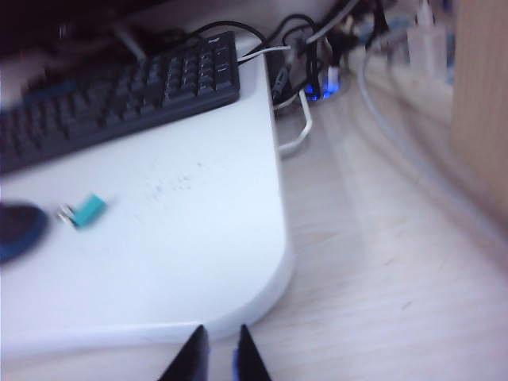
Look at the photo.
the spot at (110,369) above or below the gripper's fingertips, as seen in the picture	below
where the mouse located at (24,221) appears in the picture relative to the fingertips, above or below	above
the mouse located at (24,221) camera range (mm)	275
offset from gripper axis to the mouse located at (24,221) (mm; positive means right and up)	[-172, -83]
